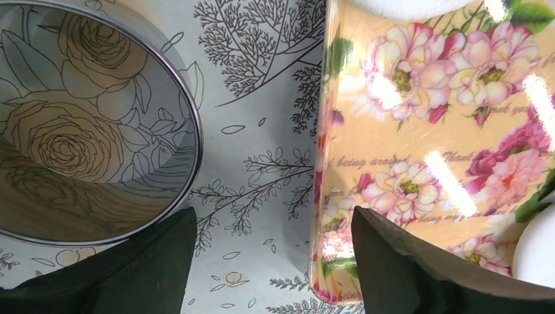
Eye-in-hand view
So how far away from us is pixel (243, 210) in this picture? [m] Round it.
0.15 meters.
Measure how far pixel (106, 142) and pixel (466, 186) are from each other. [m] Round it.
0.16 meters.
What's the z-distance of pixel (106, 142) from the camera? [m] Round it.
0.13 meters.
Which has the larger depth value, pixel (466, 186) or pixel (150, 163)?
Pixel (466, 186).
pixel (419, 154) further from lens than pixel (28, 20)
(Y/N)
Y.
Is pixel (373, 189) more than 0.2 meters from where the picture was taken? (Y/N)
N.
